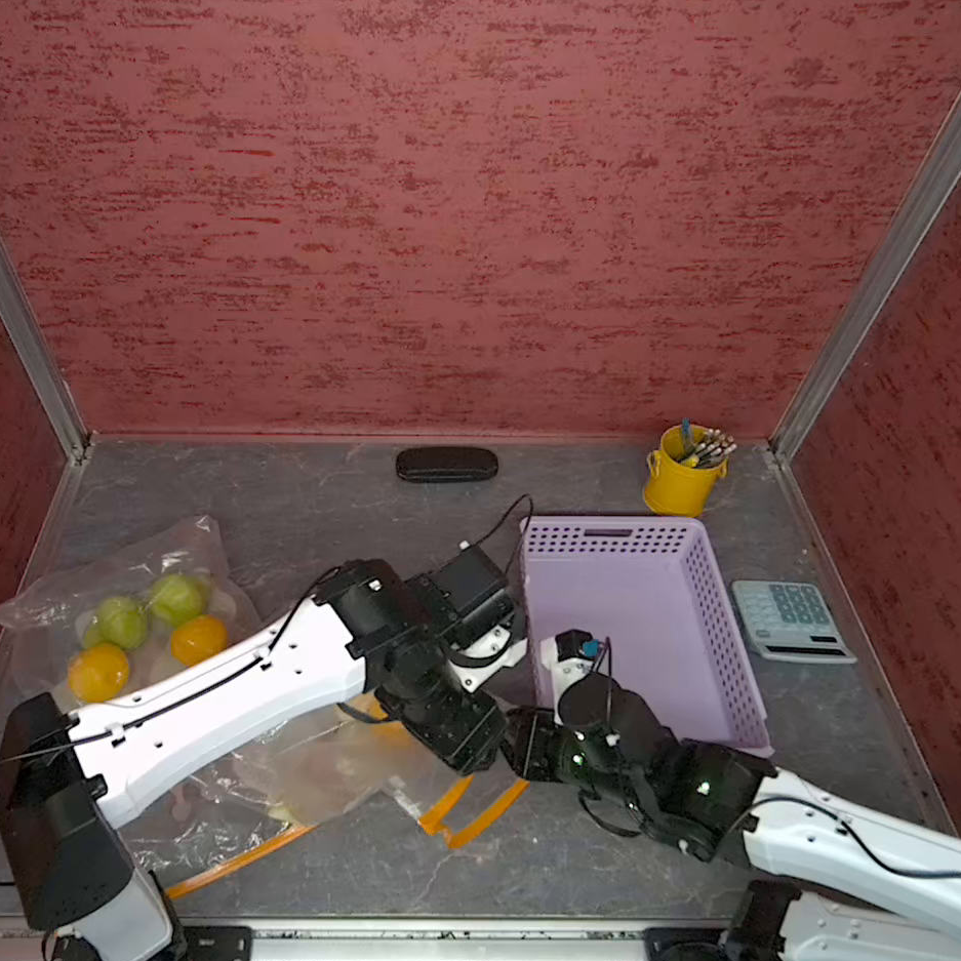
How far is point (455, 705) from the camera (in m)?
0.634
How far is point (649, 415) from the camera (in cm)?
122.0
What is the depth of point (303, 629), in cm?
49.6
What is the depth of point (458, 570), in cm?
58.4
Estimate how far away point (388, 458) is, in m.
1.211
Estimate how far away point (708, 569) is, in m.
0.996
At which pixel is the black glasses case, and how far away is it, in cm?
(416, 462), 118.5 cm
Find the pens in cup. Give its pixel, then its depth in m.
(702, 447), 0.994 m
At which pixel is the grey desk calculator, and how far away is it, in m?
(786, 622), 0.998 m
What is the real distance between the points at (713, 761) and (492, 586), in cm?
22.9
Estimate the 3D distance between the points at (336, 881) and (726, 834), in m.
0.438
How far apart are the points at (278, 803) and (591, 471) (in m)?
0.710
